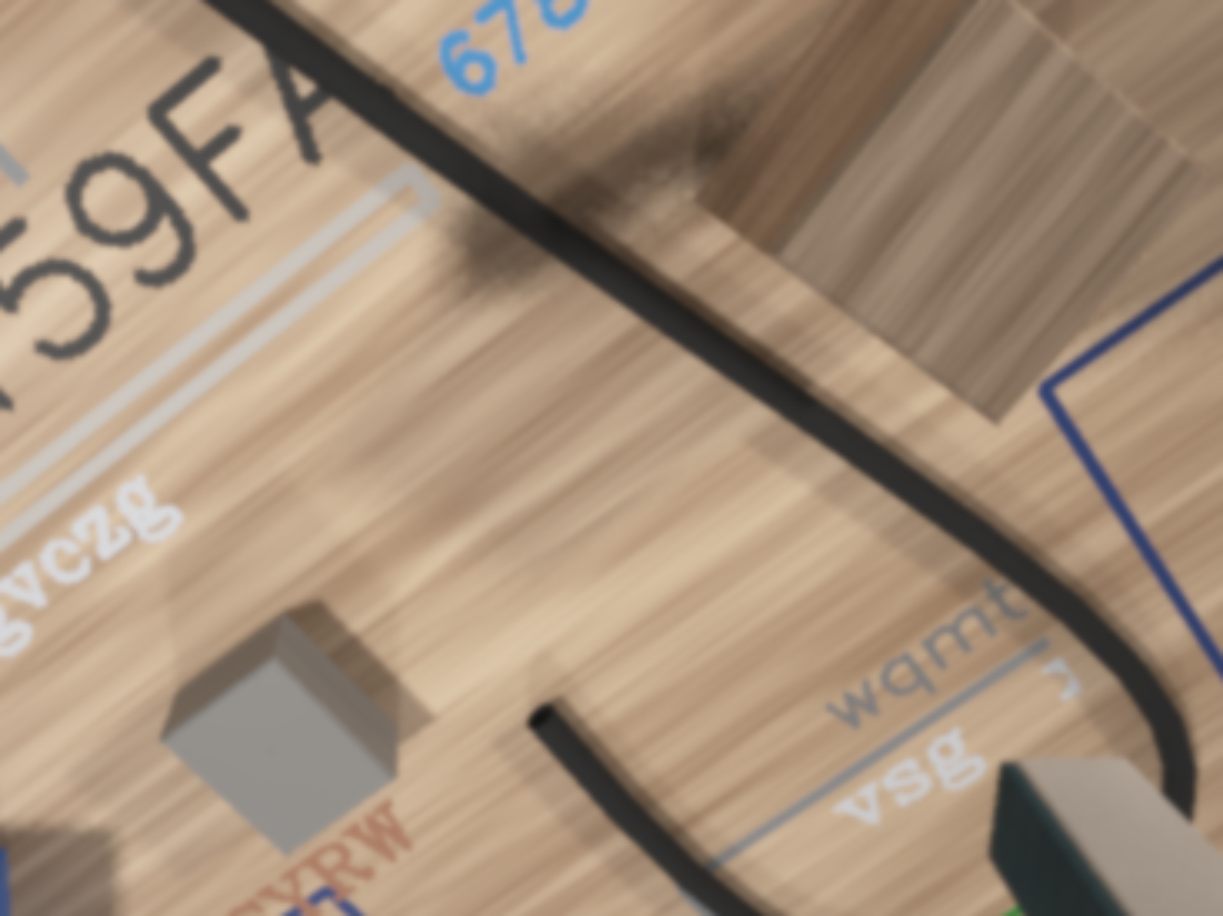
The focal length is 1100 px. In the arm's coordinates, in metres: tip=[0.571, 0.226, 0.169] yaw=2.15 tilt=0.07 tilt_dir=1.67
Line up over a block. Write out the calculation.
Block: pixel (281, 734)
Spot straight below the gripper: (458, 393)
Gap right in the picture ~ -0.032 m
Gap up in the picture ~ -0.058 m
Picture right, in the arm's axes = (cos(yaw), sin(yaw)) = (cos(2.15), sin(2.15)) = (-0.547, 0.837)
Picture up, in the arm's axes = (-sin(yaw), cos(yaw)) = (-0.837, -0.547)
Move = gap right * picture right + gap up * picture up = -0.032 * (-0.547, 0.837) + (-0.058) * (-0.837, -0.547) = (0.066, 0.005) m
Goal = tip + move = (0.571, 0.226) + (0.066, 0.005) = (0.637, 0.231) m
Length of the move = sqrt(0.066**2 + 0.005**2) = 0.066 m
Already lined up (within 0.02 m)? 0.066 >= 0.02, so no
